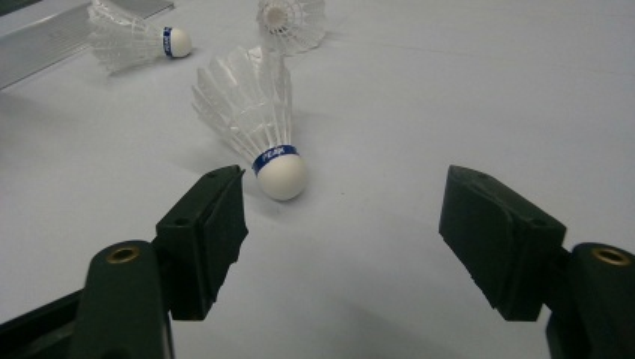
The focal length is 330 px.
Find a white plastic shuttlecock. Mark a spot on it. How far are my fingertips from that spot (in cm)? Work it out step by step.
Where the fingertips would meet: pixel (342, 198), depth: about 11.2 cm
White plastic shuttlecock: pixel (243, 89), depth: about 17.2 cm
Forward = object depth - fingertip depth = 17.2 - 11.2 = 6.0 cm
Right of the fingertips: about -4.8 cm
Down from the fingertips: about -5.4 cm
Distance = sqrt(forward^2 + right^2 + down^2) = sqrt(6.0^2 + (-4.8)^2 + (-5.4)^2) = 9.4 cm
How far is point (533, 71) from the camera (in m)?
0.240
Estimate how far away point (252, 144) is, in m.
0.167
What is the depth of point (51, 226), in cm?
18.0
